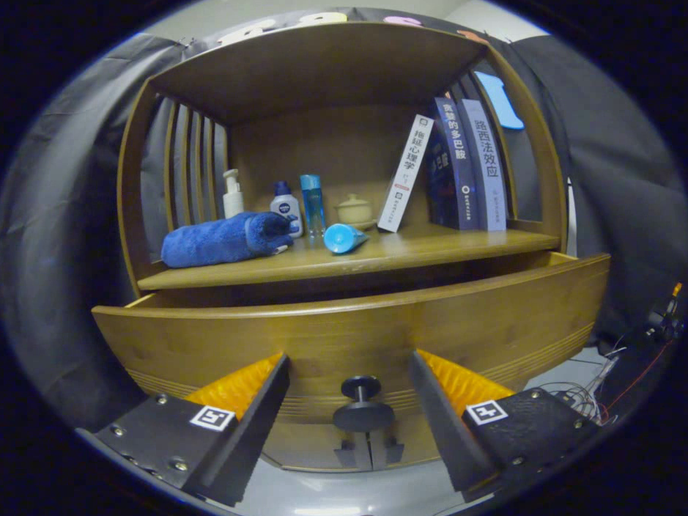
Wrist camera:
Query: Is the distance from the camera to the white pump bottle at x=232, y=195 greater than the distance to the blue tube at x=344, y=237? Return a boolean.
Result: True
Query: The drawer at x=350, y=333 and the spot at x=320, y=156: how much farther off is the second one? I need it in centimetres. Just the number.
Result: 38.7
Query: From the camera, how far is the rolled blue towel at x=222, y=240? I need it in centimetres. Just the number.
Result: 26.1
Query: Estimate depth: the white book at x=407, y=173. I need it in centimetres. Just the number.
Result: 36.5
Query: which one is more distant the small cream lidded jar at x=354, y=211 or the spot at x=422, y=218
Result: spot at x=422, y=218
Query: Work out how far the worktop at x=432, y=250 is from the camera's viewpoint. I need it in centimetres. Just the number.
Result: 22.5
